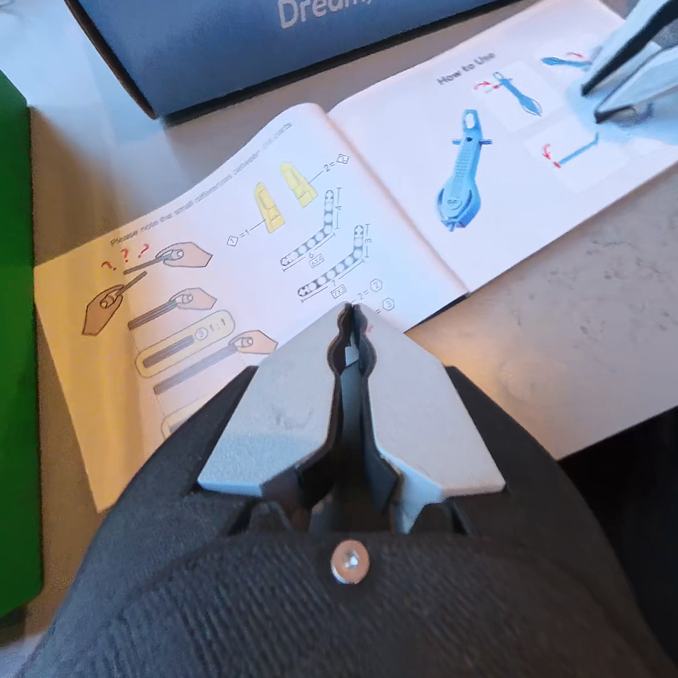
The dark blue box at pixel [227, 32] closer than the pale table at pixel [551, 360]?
no

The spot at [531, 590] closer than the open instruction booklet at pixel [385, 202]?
yes

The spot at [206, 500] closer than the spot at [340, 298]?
yes

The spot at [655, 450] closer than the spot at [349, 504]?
no

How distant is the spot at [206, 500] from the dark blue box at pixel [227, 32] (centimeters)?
21.1 cm

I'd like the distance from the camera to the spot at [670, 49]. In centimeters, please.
14.0 cm

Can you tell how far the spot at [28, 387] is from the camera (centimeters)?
15.0 cm

